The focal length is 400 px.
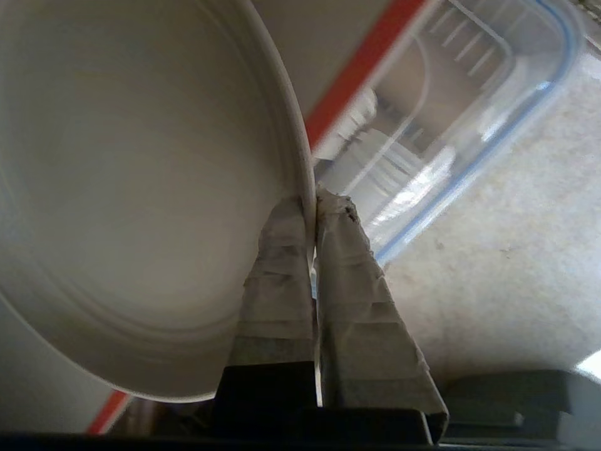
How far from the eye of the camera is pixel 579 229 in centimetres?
56.9

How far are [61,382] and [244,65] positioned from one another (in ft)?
0.79

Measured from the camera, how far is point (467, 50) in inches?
11.85

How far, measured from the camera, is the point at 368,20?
0.12 meters

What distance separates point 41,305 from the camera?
0.19m

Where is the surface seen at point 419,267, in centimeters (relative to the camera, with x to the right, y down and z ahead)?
(19.4, 6.8, 66.9)

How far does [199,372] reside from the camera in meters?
0.17

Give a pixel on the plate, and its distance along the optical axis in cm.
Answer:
(113, 187), 17.9 cm

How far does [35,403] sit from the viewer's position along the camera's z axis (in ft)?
0.90

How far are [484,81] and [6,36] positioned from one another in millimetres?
288

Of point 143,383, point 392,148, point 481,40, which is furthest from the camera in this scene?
point 392,148

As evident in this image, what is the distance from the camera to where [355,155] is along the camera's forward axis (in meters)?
0.36

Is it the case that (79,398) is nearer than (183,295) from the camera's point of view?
No

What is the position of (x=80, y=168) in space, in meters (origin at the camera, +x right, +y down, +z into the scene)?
(-0.102, -0.026, 0.180)

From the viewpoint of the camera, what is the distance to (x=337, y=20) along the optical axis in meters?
0.13

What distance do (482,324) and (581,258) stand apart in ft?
0.56

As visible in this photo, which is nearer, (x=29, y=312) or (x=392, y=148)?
(x=29, y=312)

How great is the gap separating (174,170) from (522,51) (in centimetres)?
24.5
